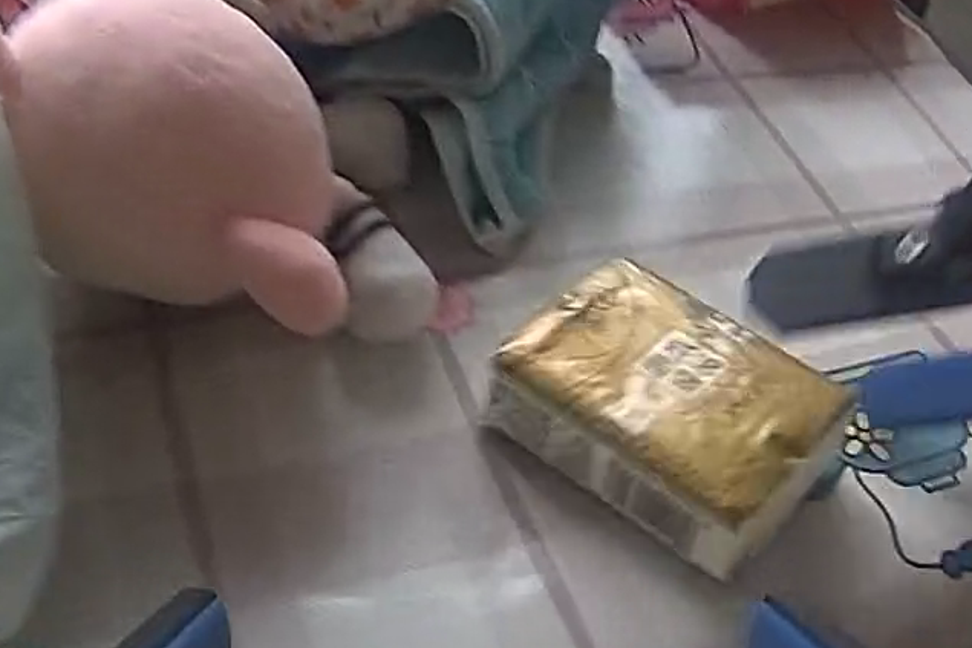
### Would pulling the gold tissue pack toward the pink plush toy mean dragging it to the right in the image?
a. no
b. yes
a.

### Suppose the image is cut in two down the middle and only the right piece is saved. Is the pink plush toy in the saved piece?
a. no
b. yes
a.

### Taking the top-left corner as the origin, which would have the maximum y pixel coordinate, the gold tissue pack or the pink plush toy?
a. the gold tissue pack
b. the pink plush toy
a.

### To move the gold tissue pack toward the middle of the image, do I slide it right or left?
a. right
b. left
b.

